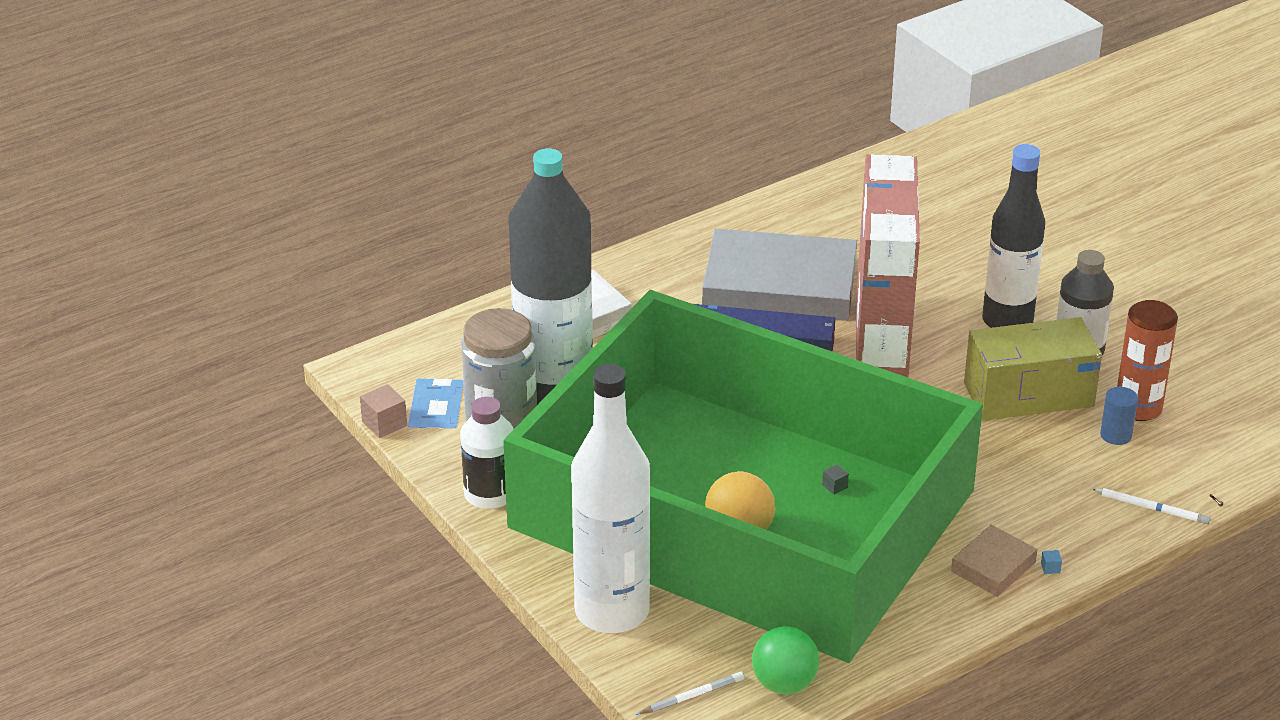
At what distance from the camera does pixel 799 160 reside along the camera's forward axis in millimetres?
4466

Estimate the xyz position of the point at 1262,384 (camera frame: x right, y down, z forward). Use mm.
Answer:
(702, 28, 2787)

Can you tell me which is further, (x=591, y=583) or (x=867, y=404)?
(x=867, y=404)

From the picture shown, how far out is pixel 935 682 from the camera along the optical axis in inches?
96.23

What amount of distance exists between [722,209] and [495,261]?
3.974 feet

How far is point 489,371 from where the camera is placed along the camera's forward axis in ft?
8.64

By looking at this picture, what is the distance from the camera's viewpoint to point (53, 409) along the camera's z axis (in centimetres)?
390.8

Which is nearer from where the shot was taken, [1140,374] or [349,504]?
[1140,374]

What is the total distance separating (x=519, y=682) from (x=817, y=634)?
106.5cm

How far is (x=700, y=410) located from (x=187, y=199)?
6.142 ft

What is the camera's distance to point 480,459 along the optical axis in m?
2.58

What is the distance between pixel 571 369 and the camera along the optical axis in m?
2.72

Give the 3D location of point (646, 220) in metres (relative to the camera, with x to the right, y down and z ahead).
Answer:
(0.011, -0.244, 4.318)

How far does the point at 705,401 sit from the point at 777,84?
2003 millimetres

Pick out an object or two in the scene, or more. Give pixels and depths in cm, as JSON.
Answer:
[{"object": "cube", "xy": [383, 411], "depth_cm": 269.6}]

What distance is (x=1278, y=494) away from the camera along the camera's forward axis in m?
2.64

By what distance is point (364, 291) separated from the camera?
4.15 meters

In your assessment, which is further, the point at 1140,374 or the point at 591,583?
the point at 1140,374
